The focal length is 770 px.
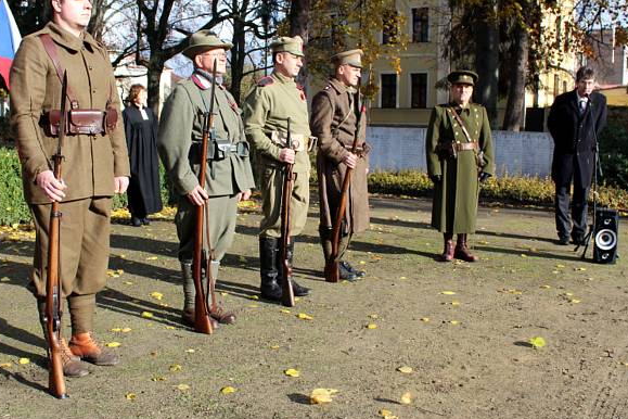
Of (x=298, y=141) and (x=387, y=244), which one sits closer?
(x=298, y=141)

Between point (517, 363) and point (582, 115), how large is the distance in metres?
5.30

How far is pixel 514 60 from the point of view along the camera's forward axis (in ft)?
82.9

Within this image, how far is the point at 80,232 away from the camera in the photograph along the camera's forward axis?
4.45 m

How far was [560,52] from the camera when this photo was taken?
27.4 meters

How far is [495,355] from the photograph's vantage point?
512 centimetres

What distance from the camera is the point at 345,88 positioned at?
718 centimetres

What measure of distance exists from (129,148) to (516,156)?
32.5 feet

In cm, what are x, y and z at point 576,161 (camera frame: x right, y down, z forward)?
(318, -59, 944)

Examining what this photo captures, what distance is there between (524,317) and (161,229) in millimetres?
5871

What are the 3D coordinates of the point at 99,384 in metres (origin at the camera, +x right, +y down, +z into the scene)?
(-1.24, 1.01, 4.37)

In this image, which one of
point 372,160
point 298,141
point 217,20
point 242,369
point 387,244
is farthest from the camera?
point 217,20

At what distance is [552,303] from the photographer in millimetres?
6589

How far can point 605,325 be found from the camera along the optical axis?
5.93 m

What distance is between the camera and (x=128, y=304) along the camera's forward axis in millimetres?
6261

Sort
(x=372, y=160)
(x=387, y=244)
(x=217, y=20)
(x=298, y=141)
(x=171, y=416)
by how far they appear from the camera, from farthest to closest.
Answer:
(x=217, y=20) > (x=372, y=160) > (x=387, y=244) > (x=298, y=141) > (x=171, y=416)

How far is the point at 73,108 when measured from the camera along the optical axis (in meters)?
4.27

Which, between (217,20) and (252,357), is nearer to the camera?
(252,357)

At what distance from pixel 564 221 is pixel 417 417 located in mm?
6230

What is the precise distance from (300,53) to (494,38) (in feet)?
57.7

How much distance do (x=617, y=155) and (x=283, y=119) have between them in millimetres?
11652

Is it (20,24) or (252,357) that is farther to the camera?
(20,24)

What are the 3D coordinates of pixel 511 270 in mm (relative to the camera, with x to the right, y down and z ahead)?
(2022, 628, 7972)
